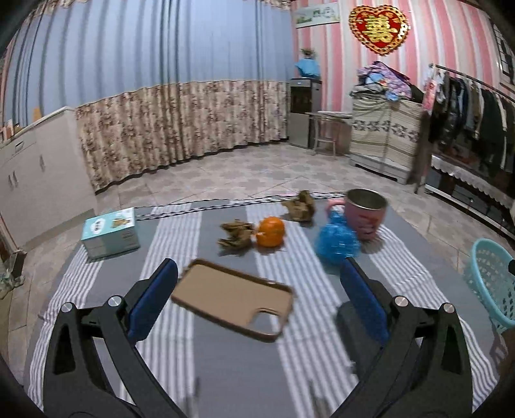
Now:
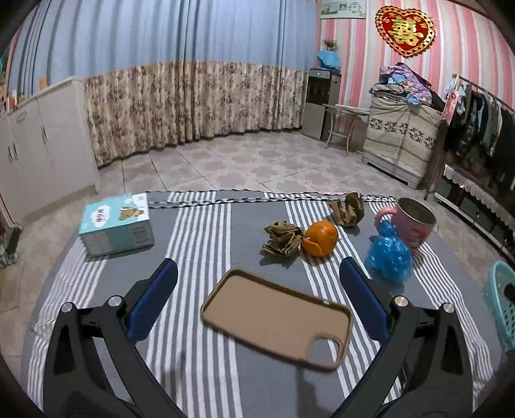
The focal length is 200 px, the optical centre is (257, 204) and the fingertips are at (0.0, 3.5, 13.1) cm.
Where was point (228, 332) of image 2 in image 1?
[189, 305]
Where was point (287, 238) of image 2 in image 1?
[237, 232]
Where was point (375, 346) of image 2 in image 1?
[318, 322]
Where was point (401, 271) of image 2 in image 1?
[344, 254]
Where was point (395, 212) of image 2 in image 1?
[343, 203]
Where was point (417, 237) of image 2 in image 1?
[368, 223]
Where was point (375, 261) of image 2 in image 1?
[320, 247]
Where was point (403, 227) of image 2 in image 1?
[351, 215]
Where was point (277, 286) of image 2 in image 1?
[230, 271]
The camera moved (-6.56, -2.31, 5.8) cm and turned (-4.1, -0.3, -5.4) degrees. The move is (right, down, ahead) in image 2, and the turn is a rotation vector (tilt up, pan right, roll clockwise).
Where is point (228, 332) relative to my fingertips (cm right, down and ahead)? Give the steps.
In image 1: (189, 305)
Lens distortion: too large to triangulate
Estimated depth: about 15.7 cm
Right of the camera: about -2.7 cm
Down from the camera: about 12.0 cm
From the fingertips = (right, down, depth) - fingertips = (-2.7, 12.0, 15.7) - (0.0, 3.5, 13.1) = (-2.7, 8.5, 2.6) cm
Would closing now pinch that exact spot? no
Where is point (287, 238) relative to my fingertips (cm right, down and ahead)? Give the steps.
In image 1: (237, 232)
Lens distortion: small
Corrected for the turn = (237, 232) rotated by (4.1, 0.3, 5.4) degrees = (236, 216)
Shift in x = 236 - 287 = -51 px
Pixels from centre = 236 - 257 = -21 px
Depth = (focal length * move right - pixels from centre * move ahead) / shift = (200 * (-6.56) - (-21) * 5.8) / (-51) = (-1312 - (-121.8)) / (-51) = -1190.2 / (-51) = 23.3 cm
Right of the camera = (x - centre x) * depth / focal length = (287 - 257) * 23.3 / 200 = 3.5 cm
Down from the camera = (y - centre y) * depth / focal length = (238 - 204) * 23.3 / 200 = 4.0 cm
From the fingertips = (right, down, depth) - fingertips = (3.5, 4.0, 23.3) - (0.0, 3.5, 13.1) = (3.5, 0.5, 10.2) cm
Would closing now pinch that exact spot? no
